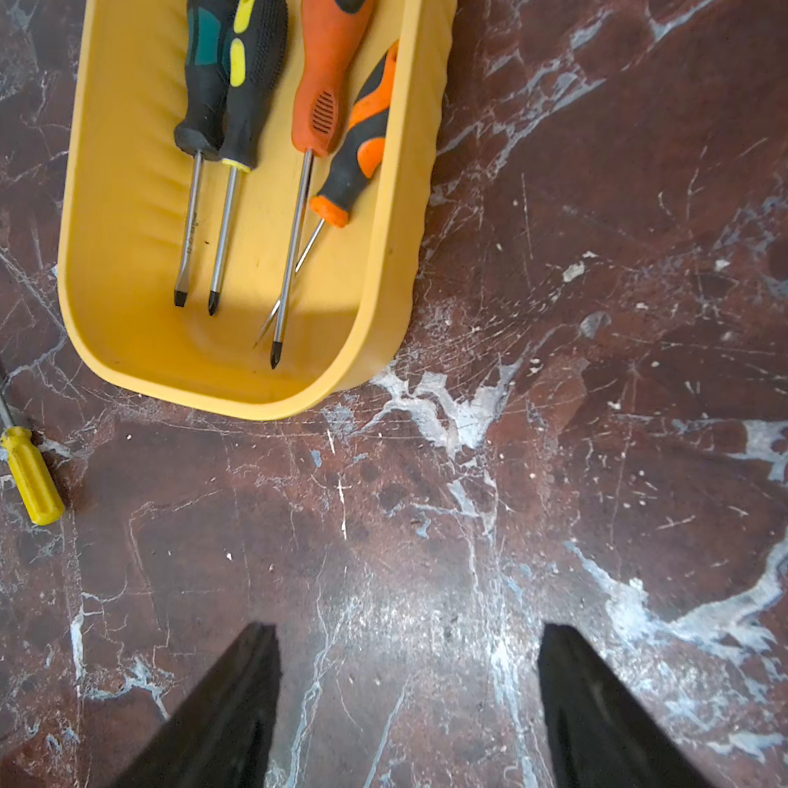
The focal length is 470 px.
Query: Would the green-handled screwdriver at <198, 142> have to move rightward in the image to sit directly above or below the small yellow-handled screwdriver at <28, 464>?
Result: No
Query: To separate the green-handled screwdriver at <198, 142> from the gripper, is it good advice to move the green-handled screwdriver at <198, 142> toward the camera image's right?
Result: No
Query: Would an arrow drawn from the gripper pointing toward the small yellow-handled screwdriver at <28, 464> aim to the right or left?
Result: Left
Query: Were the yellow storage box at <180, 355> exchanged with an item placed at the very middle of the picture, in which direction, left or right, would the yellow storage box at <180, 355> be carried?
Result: Right
